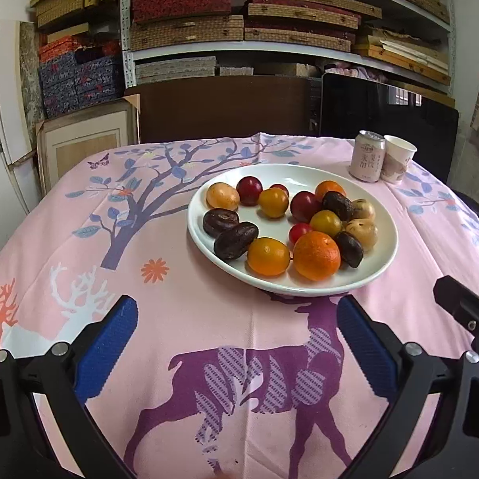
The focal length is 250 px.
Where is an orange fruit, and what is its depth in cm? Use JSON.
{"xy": [316, 252], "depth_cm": 20.7}
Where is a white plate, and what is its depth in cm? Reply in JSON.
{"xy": [298, 179], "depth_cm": 37.6}
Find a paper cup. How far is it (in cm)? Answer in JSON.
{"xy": [399, 152], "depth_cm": 36.9}
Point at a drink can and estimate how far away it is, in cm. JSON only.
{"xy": [369, 152], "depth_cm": 38.4}
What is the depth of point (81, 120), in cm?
95.3
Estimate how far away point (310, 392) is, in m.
0.15
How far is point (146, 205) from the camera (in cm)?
34.9
